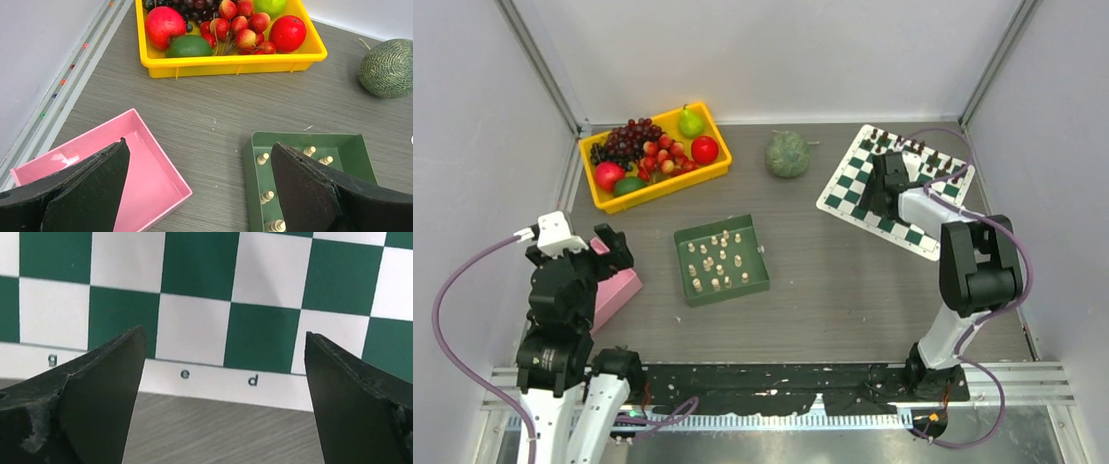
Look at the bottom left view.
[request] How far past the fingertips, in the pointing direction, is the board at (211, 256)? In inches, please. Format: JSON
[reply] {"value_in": 1.9}
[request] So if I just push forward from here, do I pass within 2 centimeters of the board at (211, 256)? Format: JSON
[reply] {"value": true}
